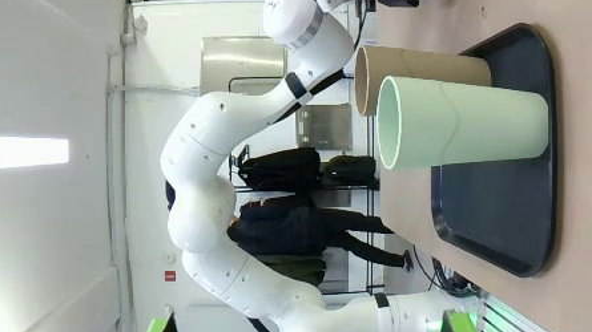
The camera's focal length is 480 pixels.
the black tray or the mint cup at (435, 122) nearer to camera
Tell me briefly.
Closer: the mint cup
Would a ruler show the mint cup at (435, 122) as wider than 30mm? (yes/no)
yes
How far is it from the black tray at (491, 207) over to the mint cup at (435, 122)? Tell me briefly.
My estimate is 211mm.
